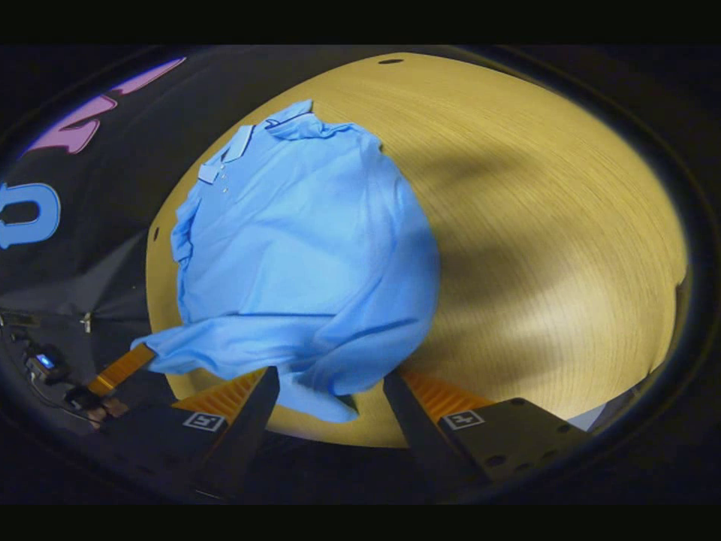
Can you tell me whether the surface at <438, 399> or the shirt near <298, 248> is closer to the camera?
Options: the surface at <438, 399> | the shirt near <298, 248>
the surface at <438, 399>
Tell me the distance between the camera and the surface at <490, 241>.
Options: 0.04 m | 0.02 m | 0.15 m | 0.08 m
0.15 m
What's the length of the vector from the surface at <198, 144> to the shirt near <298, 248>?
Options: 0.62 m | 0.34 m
0.62 m
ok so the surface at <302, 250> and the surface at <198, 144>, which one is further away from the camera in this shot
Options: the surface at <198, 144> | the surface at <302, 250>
the surface at <198, 144>
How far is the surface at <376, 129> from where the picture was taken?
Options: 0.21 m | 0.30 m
0.21 m
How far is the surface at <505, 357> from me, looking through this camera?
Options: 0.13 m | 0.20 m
0.13 m
